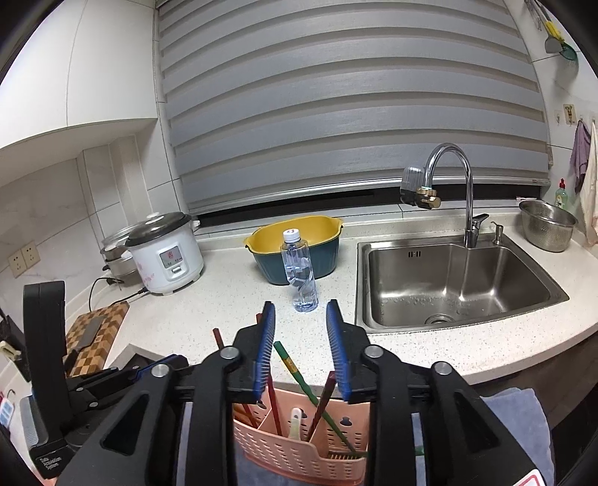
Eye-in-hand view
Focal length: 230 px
[request] how far is the point at (449, 250) from the point at (197, 245) in real life
Report lengths in inches. Digits only.
[reply] 34.2
[request] Answer this for the image: the point at (449, 250) closer to the camera than the pink utensil basket near (299, 449)?
[reply] no
[request] Can you estimate how far the point at (292, 118) is from the pink utensil basket near (299, 449), in inches? Digits only.
[reply] 34.3
